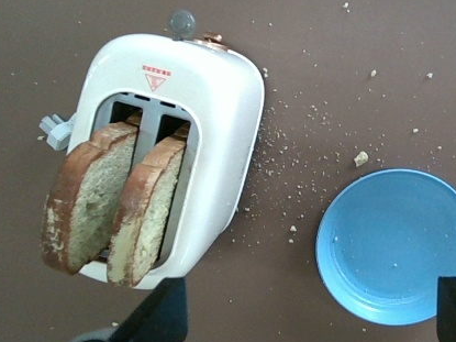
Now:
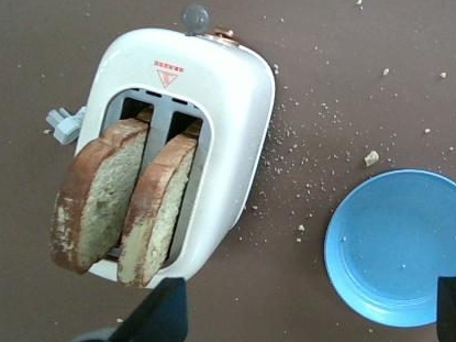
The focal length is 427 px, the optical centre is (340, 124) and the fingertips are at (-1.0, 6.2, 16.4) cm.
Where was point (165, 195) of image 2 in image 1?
[153, 196]
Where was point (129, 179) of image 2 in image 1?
[118, 181]
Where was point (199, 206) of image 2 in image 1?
[188, 207]
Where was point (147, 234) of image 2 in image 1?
[135, 234]
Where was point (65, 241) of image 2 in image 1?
[55, 242]
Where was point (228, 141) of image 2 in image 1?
[215, 143]
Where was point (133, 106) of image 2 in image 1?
[122, 110]
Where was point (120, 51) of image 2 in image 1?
[108, 56]
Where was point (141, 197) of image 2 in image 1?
[128, 197]
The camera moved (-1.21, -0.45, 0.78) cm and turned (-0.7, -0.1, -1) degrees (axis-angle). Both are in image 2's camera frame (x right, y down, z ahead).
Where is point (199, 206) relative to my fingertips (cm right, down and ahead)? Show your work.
In image 1: (188, 207)
Lens distortion: small
Corrected for the turn = (188, 207) rotated by (0.7, 0.1, 1) degrees = (188, 199)
Parallax in x = 188 - 199 = -11 px
Pixels from centre = 188 - 340 = -152 px
Depth = (focal length * move right - pixels from centre * move ahead) / parallax = (427 * (-1.21) - (-152) * 0.78) / (-11) = (-516.67 - (-118.56)) / (-11) = -398.11 / (-11) = 36.2 cm
Right of the camera = (x - centre x) * depth / focal length = (199 - 340) * 36.2 / 427 = -12.0 cm
Down from the camera = (y - centre y) * depth / focal length = (206 - 124) * 36.2 / 427 = 7.0 cm
From the fingertips = (right, down, depth) - fingertips = (-12.0, 7.0, 36.2) - (-1.0, 6.2, 16.4) = (-11.0, 0.8, 19.8) cm
Would closing now pinch that exact spot? no
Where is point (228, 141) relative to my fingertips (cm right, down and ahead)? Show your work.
In image 1: (215, 143)
Lens distortion: small
Corrected for the turn = (215, 143) rotated by (0.7, 0.1, 1) degrees = (216, 136)
Parallax in x = 216 - 228 = -12 px
Pixels from centre = 216 - 340 = -124 px
Depth = (focal length * move right - pixels from centre * move ahead) / parallax = (427 * (-1.21) - (-124) * 0.78) / (-12) = (-516.67 - (-96.72)) / (-12) = -419.95 / (-12) = 35.0 cm
Right of the camera = (x - centre x) * depth / focal length = (228 - 340) * 35.0 / 427 = -9.2 cm
Down from the camera = (y - centre y) * depth / focal length = (141 - 124) * 35.0 / 427 = 1.4 cm
From the fingertips = (right, down, depth) - fingertips = (-9.2, 1.4, 35.0) - (-1.0, 6.2, 16.4) = (-8.2, -4.8, 18.6) cm
Would closing now pinch that exact spot? no
